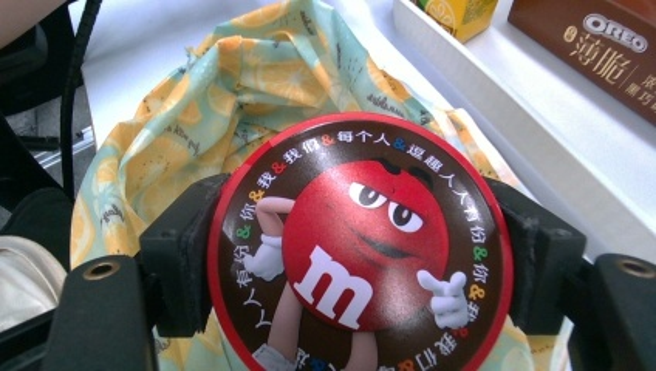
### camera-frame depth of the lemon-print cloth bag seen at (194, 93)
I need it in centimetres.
18.1 centimetres

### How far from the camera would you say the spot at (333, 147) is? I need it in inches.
3.1 inches

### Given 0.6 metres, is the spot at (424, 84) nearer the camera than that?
yes

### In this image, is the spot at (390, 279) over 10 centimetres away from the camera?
no

